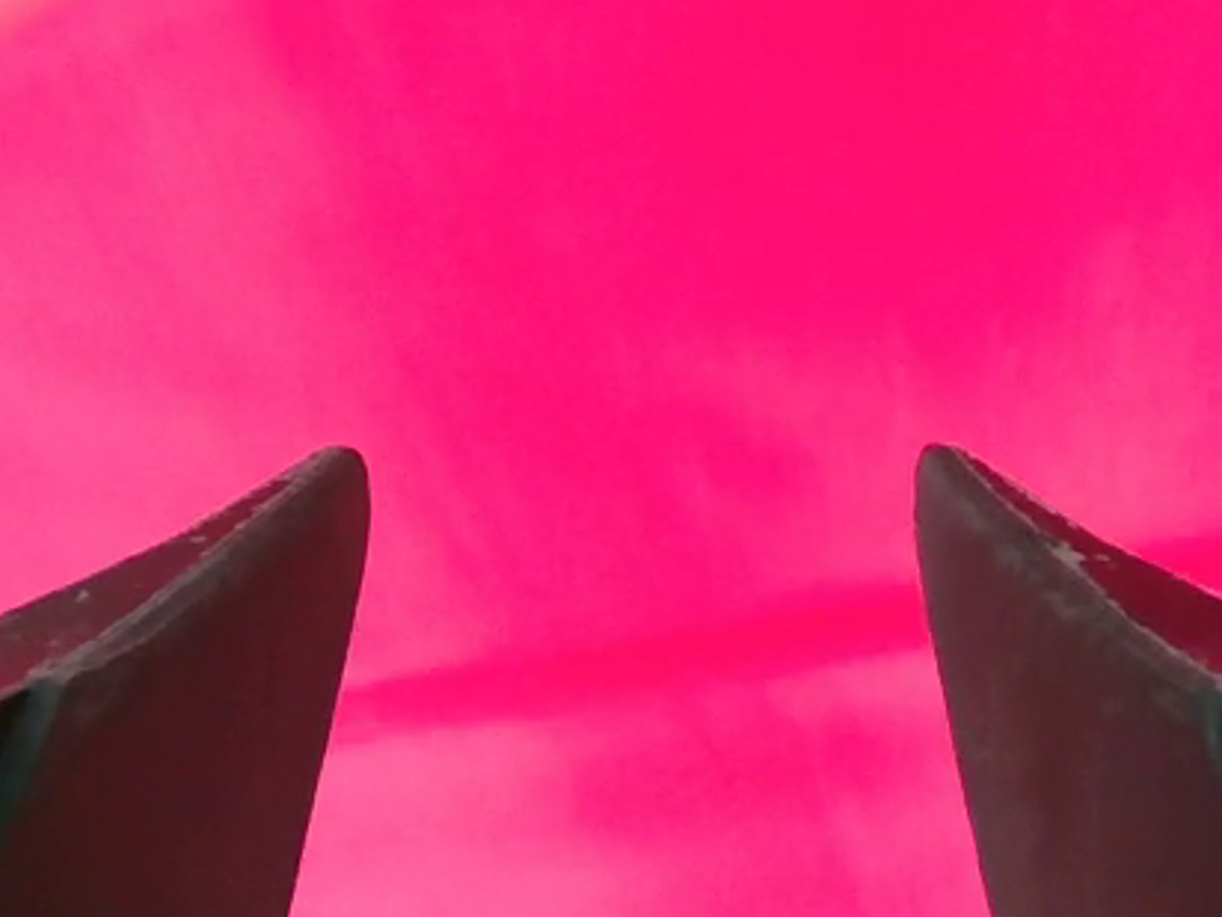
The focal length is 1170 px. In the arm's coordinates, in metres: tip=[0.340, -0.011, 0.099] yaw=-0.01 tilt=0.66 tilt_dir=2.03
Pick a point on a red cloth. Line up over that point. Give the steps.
Red cloth: pixel (1033, 31)
Spot straight below the gripper: (786, 298)
Error right in the image ≈ 0.040 m
Error up in the image ≈ 0.051 m
Image right, in the arm's axes = (cos(yaw), sin(yaw)) = (cos(-0.01), sin(-0.01)) = (1.000, -0.010)
Image up, in the arm's axes = (-sin(yaw), cos(yaw)) = (0.010, 1.000)
Move = error right · image right + error up · image up = 0.040 · (1.000, -0.010) + 0.051 · (0.010, 1.000) = (0.041, 0.051) m
Goal = tip + move = (0.340, -0.011) + (0.041, 0.051) = (0.381, 0.040) m
Length of the move = √(0.041² + 0.051²) = 0.065 m
Lined up before moving (within 0.02 m)? 0.065 ≥ 0.02, so no
